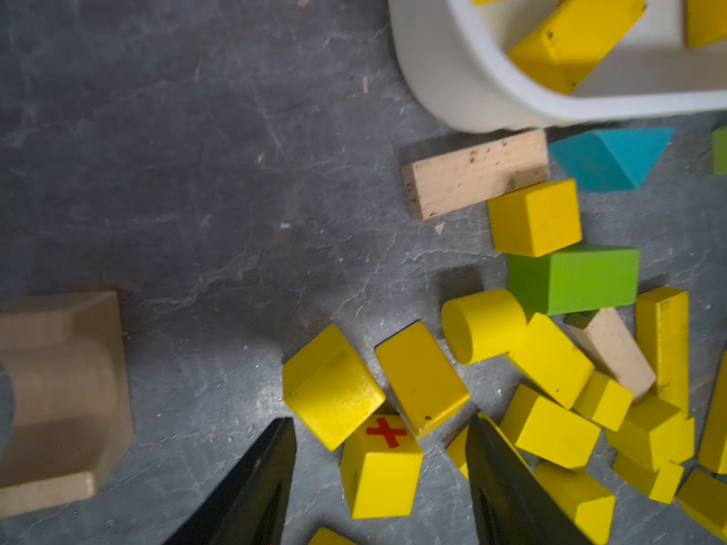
Of the two, the point at (326,402) and the point at (649,295), which is closest to the camera?
Answer:
point at (326,402)
Range to the point at (366,391) (millimeters)? Number only.
Answer:
123
Depth of the point at (381,70) from the viewer (millimeters)? Number only.
Answer:
137
So how far away from us is the point at (592,481) in this picture (millimeters)? Number only.
Answer:
180
Depth-wise, which is further back, the point at (273,92) or the point at (584,389)?
Answer:
point at (584,389)
how far is it the point at (381,70) to the point at (649,295)
(in millimeters) Number only.
Answer:
216
The point at (273,92) from the point at (584,389), distance (millimeters)? Number only.
Answer:
221
